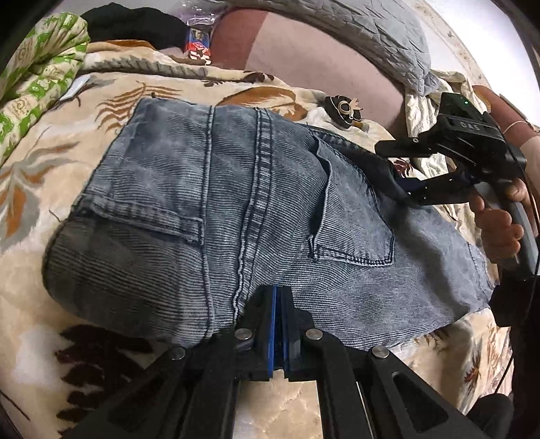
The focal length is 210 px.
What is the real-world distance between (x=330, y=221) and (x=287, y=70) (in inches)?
16.24

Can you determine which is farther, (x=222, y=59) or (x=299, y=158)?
(x=222, y=59)

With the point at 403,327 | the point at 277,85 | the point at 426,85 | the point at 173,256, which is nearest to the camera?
the point at 173,256

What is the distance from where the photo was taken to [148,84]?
0.220 meters

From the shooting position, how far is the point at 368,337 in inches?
4.57

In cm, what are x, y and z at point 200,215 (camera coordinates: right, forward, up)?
(-3.4, 10.1, 0.2)

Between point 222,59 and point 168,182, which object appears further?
point 222,59

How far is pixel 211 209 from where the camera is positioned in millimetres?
106

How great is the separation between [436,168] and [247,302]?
60.5cm

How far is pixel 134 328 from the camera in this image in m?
0.072

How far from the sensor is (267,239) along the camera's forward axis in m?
0.115

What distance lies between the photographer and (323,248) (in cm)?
13.1

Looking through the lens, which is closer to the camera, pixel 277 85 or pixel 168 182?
pixel 168 182

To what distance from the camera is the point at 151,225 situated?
88 millimetres

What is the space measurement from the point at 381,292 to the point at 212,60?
0.521 m

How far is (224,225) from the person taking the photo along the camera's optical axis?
105mm

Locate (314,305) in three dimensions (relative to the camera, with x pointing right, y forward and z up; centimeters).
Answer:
(2.6, 11.4, -5.0)

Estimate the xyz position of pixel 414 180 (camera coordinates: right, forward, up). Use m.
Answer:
(0.162, 0.198, 0.048)

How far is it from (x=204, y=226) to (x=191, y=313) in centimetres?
4.1

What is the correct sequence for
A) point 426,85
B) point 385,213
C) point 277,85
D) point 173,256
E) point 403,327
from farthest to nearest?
point 426,85 → point 277,85 → point 385,213 → point 403,327 → point 173,256

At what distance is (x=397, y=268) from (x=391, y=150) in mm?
106

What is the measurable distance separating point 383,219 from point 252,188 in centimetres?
14.9

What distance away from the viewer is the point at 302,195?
0.445 feet
